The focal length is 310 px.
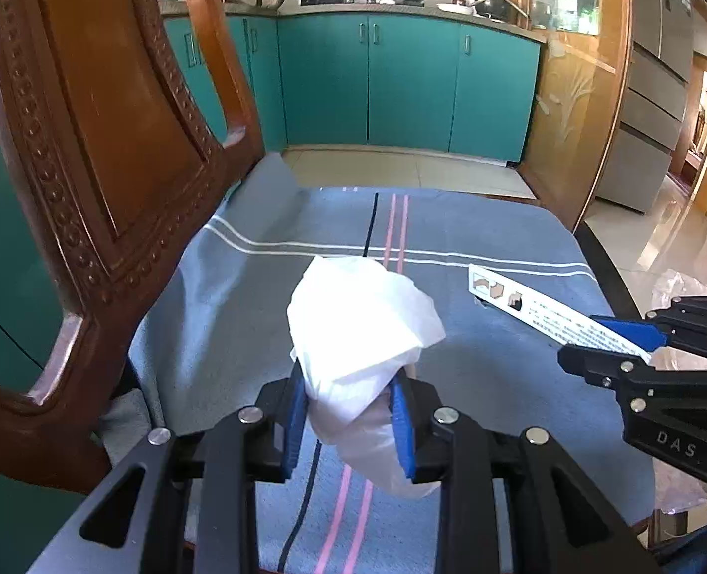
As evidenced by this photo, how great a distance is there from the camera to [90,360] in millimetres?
117

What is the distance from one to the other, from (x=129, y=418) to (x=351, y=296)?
160 millimetres

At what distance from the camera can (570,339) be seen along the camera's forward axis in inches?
5.55

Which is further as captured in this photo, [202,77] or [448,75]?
[448,75]

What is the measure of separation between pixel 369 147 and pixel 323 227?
133.2 cm

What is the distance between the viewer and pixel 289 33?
1.013 metres

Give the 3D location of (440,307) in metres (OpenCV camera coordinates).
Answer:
(0.068, 0.016, 0.230)

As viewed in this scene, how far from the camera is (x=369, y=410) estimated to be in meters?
0.087

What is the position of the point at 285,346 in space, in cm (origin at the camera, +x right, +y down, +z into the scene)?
(-4.8, 4.2, 20.9)

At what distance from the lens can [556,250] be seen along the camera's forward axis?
0.268 metres

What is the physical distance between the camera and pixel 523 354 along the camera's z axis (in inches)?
7.69

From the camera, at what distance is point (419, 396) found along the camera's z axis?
7.8cm

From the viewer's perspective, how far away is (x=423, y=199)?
324mm

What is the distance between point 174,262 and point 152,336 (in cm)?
6.6

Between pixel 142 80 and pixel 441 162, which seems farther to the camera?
pixel 441 162

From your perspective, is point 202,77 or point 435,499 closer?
point 435,499

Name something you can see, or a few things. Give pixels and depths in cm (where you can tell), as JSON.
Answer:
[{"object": "crumpled white tissue wad", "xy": [364, 321], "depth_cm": 8.5}, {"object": "wooden chair", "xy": [85, 162]}, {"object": "long white carton", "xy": [533, 306], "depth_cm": 14.8}, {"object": "blue striped cloth", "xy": [483, 221], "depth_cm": 29.9}]

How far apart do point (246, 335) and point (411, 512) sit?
16.5 centimetres
